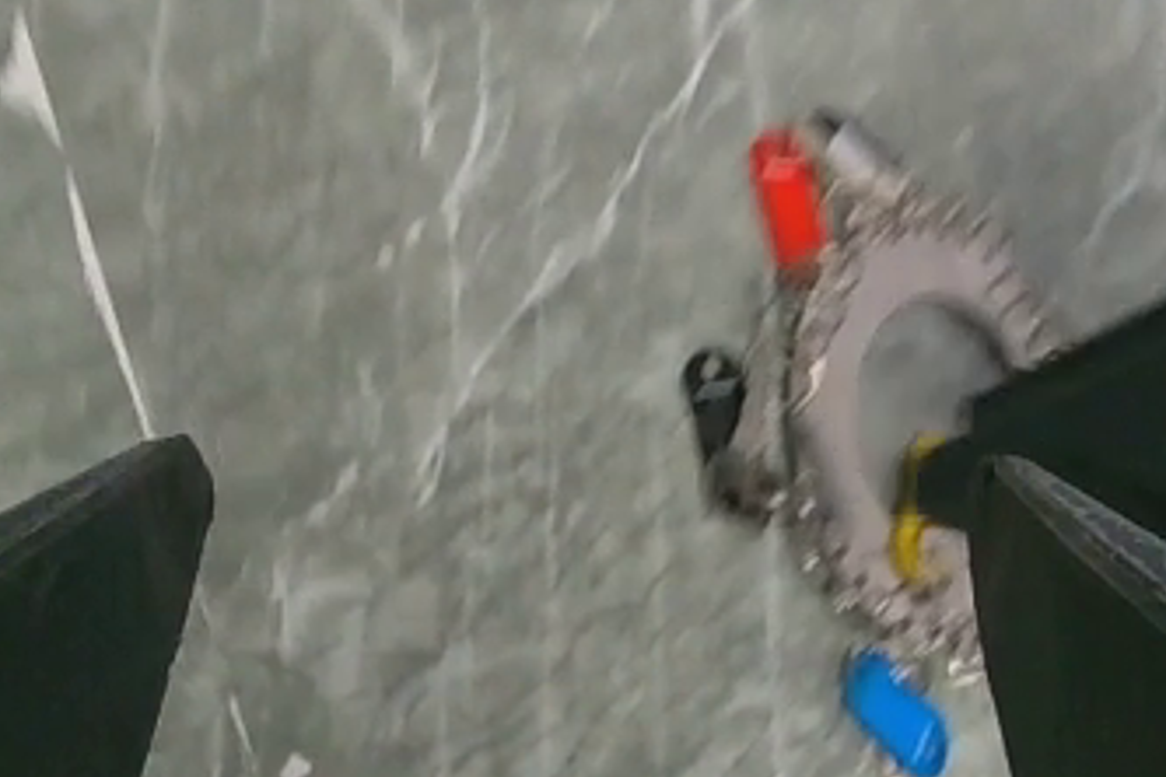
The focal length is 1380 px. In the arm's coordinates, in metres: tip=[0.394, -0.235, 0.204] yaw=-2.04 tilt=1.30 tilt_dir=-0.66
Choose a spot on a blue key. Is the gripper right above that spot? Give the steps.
Blue key: at (891, 708)
Where the gripper would land: (117, 636)
Offset right in the picture ≈ 0.219 m
Offset up in the picture ≈ -0.001 m
Picture right, in the arm's axes = (cos(yaw), sin(yaw)) = (cos(-2.04), sin(-2.04)) = (-0.452, -0.892)
Picture up, in the arm's axes = (-sin(yaw), cos(yaw)) = (0.892, -0.452)
Move = offset right * picture right + offset up * picture up = 0.219 * (-0.452, -0.892) + (-0.001) * (0.892, -0.452) = (-0.100, -0.195) m
Goal = tip + move = (0.394, -0.235) + (-0.100, -0.195) = (0.294, -0.430) m
Distance to move = sqrt((-0.100)^2 + (-0.195)^2) = 0.219 m
Lined up (within 0.02 m)? 0.219 >= 0.02, so no
